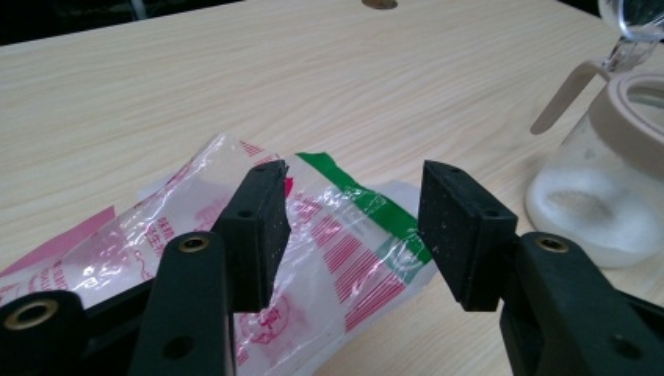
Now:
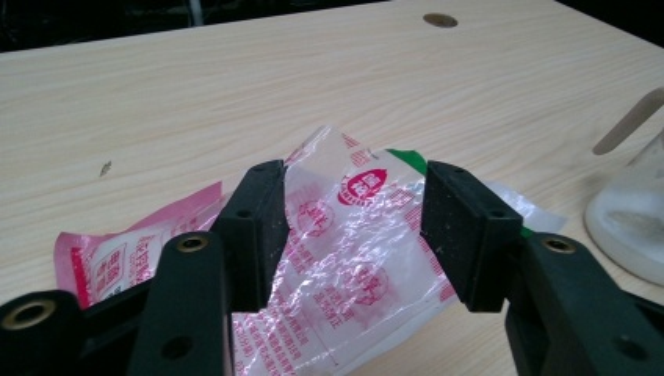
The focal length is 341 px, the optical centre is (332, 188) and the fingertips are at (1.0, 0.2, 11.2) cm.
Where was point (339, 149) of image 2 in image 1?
[238, 159]
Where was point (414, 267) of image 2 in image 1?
[317, 292]
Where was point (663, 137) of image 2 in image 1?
[589, 114]
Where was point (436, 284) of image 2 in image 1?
[338, 313]
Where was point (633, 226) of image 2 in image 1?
[572, 207]
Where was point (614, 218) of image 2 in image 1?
[553, 200]
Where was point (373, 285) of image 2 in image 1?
[272, 319]
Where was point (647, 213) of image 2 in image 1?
[587, 192]
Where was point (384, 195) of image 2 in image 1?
[291, 207]
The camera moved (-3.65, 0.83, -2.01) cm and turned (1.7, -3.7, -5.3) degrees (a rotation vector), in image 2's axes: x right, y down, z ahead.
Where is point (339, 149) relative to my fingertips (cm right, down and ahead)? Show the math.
Match in image 1: (238, 159)
Lens distortion: small
Corrected for the turn = (238, 159) rotated by (-1.7, 3.7, 5.3) degrees = (264, 162)
Shift in x = 264 - 339 = -75 px
Pixels from centre = 264 - 332 = -68 px
Depth = (focal length · move right - pixels from centre · move ahead) / shift = (341 · (-3.65) - (-68) · (-2.01)) / (-75) = (-1244.65 - 136.68) / (-75) = -1381.33 / (-75) = 18.4 cm
Right of the camera = (x - centre x) · depth / focal length = (339 - 332) · 18.4 / 341 = 0.4 cm
Down from the camera = (y - centre y) · depth / focal length = (149 - 188) · 18.4 / 341 = -2.1 cm
Offset = (right, down, depth) - fingertips = (0.4, -2.1, 18.4) - (1.0, 0.2, 11.2) = (-0.6, -2.3, 7.2) cm
Between the fingers? no
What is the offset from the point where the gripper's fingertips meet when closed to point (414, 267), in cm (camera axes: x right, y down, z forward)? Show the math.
Match in image 1: (317, 292)
Lens distortion: small
Corrected for the turn = (317, 292) rotated by (-1.7, 3.7, 5.3) degrees = (329, 302)
Shift in x = 329 - 414 = -85 px
Pixels from centre = 329 - 332 = -3 px
Depth = (focal length · move right - pixels from centre · move ahead) / shift = (341 · (-3.65) - (-3) · (-2.01)) / (-85) = (-1244.65 - 6.03) / (-85) = -1250.68 / (-85) = 14.7 cm
Right of the camera = (x - centre x) · depth / focal length = (414 - 332) · 14.7 / 341 = 3.5 cm
Down from the camera = (y - centre y) · depth / focal length = (267 - 188) · 14.7 / 341 = 3.4 cm
Offset = (right, down, depth) - fingertips = (3.5, 3.4, 14.7) - (1.0, 0.2, 11.2) = (2.5, 3.2, 3.5) cm
Between the fingers? no
